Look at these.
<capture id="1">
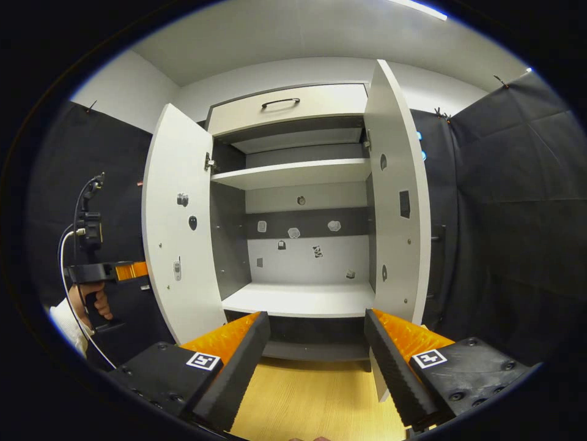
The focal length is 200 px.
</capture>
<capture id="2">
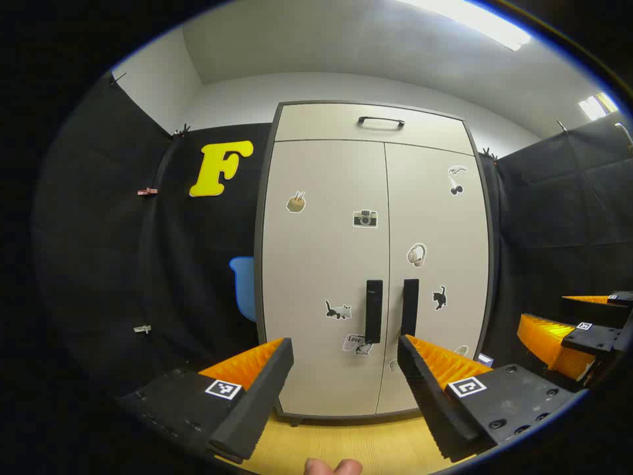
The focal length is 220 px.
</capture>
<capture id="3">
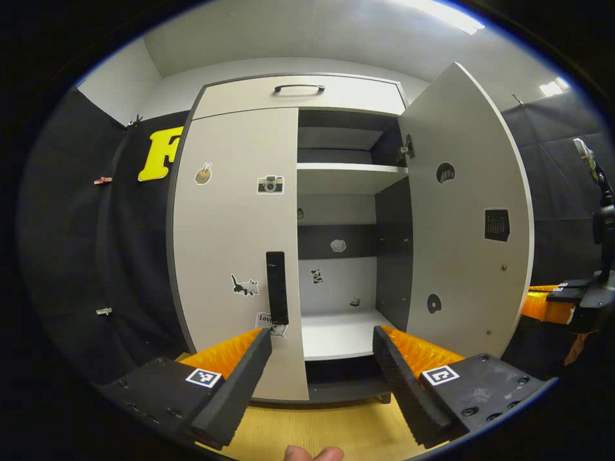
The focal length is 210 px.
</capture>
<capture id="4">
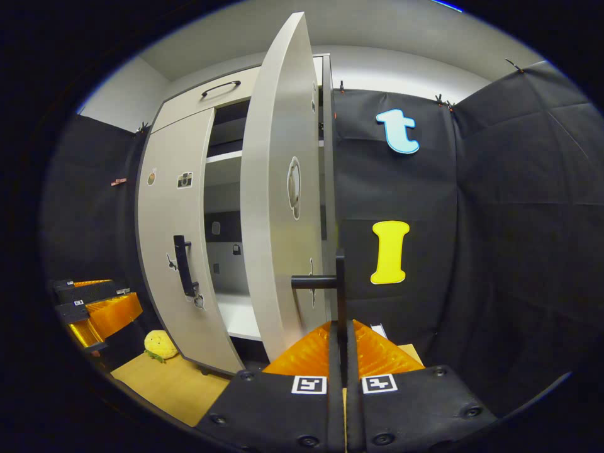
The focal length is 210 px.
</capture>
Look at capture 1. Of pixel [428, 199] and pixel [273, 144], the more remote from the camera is pixel [273, 144].
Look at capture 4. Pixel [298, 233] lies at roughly 16.0 cm from the camera.
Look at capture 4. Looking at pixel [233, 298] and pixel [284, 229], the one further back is pixel [233, 298].
